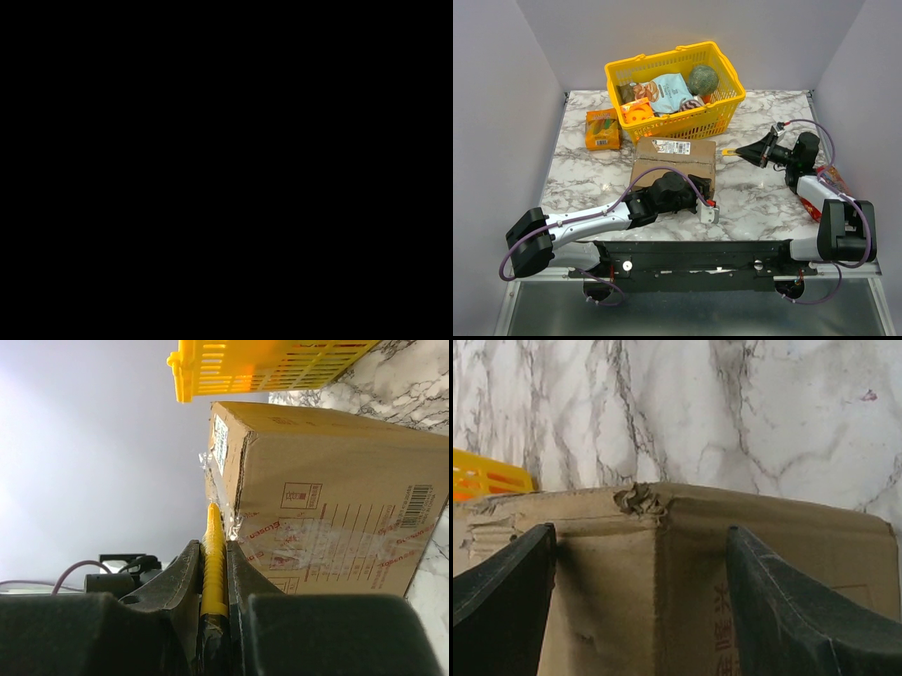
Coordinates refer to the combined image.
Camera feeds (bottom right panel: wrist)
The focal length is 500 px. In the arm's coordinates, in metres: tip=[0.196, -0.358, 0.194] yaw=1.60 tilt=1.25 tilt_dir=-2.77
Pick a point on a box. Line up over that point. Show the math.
Box: pixel (670, 621)
Where the gripper would land: (639, 536)
Error right in the image ~ 0.019 m
Error up in the image ~ -0.024 m
Image right, in the arm's axes = (cos(yaw), sin(yaw)) = (cos(1.60), sin(1.60)) = (-0.029, 1.000)
Image up, in the arm's axes = (-sin(yaw), cos(yaw)) = (-1.000, -0.029)
Move = error right * image right + error up * image up = 0.019 * (-0.029, 1.000) + (-0.024) * (-1.000, -0.029) = (0.023, 0.020) m
Goal = tip + move = (0.196, -0.358) + (0.023, 0.020) = (0.219, -0.338) m
Length of the move = sqrt(0.023**2 + 0.020**2) = 0.030 m
Lined up before the move (within 0.02 m)? 0.030 >= 0.02, so no
